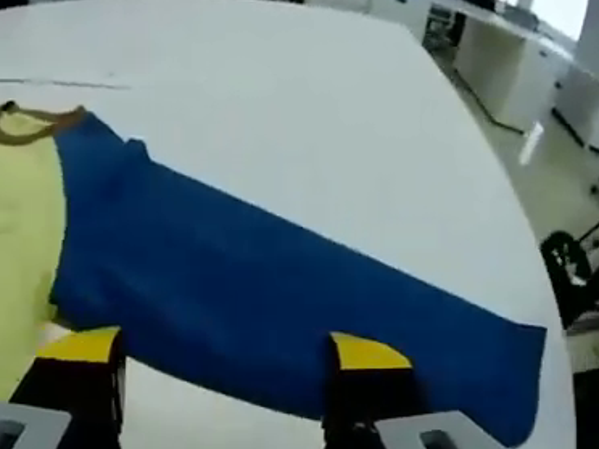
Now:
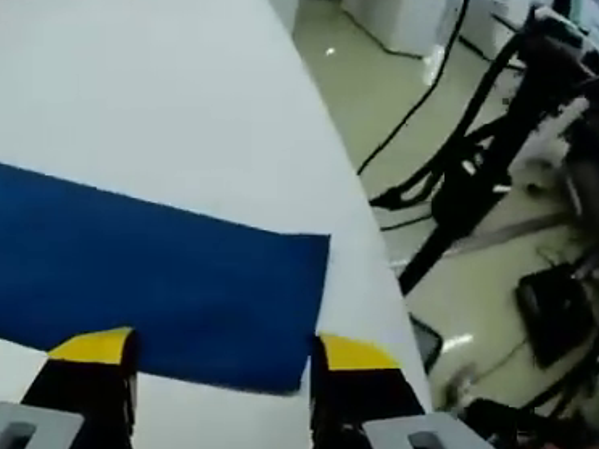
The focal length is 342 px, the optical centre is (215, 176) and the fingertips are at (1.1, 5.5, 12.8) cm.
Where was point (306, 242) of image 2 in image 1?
[528, 333]
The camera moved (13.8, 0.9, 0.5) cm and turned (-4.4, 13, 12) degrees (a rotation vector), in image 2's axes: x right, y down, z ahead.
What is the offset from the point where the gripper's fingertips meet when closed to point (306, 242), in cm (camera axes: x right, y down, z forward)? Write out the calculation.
In image 1: (528, 333)
Lens distortion: too large to triangulate
Depth by eye ≈ 18.4 cm
Right of the camera ≈ 5.1 cm
Down from the camera ≈ 3.7 cm
From the fingertips = (right, down, depth) − fingertips = (5.1, 3.7, 18.4) − (1.1, 5.5, 12.8) = (4.0, -1.8, 5.6) cm
Between the fingers? no
